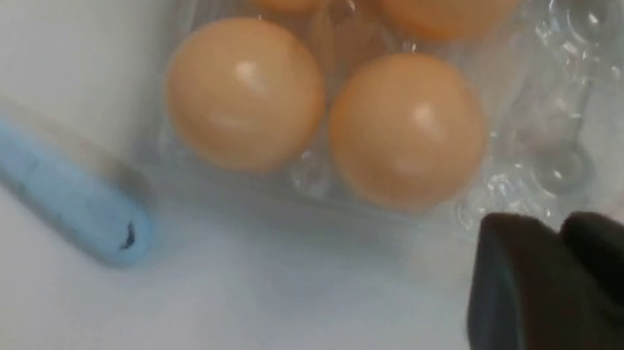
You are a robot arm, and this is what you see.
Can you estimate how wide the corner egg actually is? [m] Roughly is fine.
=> 0.04
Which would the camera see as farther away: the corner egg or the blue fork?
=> blue fork
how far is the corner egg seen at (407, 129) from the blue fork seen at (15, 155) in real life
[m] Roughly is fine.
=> 0.16
